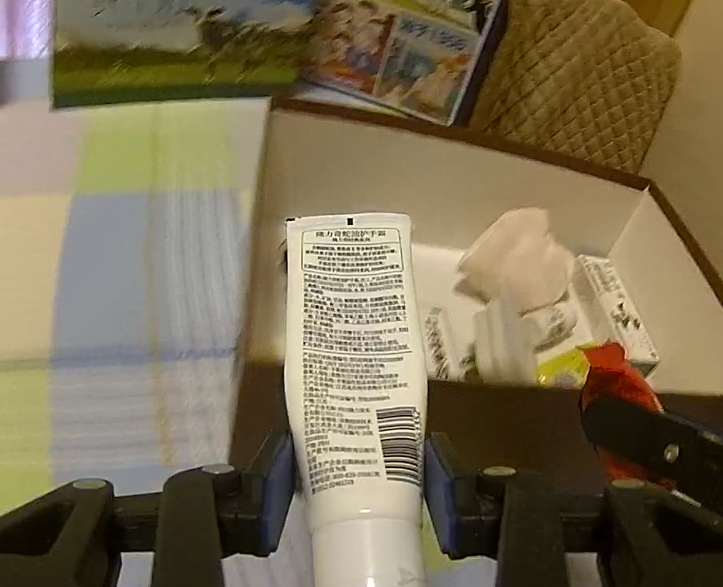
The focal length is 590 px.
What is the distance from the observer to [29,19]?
3.980ft

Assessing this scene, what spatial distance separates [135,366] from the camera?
352mm

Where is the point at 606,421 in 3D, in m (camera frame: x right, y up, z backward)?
(0.080, -0.041, -0.178)

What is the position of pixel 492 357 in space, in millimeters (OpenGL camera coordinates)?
(83, -41, -370)

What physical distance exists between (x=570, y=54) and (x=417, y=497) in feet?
2.623

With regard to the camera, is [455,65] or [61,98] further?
[455,65]

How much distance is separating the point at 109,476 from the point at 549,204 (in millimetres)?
398

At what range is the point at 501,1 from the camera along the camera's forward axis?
1.883 feet

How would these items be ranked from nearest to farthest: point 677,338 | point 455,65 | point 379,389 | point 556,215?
point 379,389 < point 677,338 < point 556,215 < point 455,65

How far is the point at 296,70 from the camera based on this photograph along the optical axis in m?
0.626

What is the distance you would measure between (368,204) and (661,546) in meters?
0.421

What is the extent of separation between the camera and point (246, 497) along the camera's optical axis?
0.355ft

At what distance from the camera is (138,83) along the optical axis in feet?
1.795

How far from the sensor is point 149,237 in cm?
43.5

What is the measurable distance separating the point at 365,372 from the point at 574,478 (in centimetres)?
23.2

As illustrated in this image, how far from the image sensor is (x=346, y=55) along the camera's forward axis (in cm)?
65.3

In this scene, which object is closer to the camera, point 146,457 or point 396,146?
point 146,457

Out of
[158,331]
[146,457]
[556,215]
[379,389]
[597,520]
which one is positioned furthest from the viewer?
[556,215]

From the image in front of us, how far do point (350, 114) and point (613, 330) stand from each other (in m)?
0.271

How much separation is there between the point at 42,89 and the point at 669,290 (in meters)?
0.640

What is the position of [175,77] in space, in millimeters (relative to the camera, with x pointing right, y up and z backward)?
(-192, 224, -563)

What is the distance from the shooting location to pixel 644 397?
0.592 feet

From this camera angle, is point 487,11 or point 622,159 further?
point 622,159
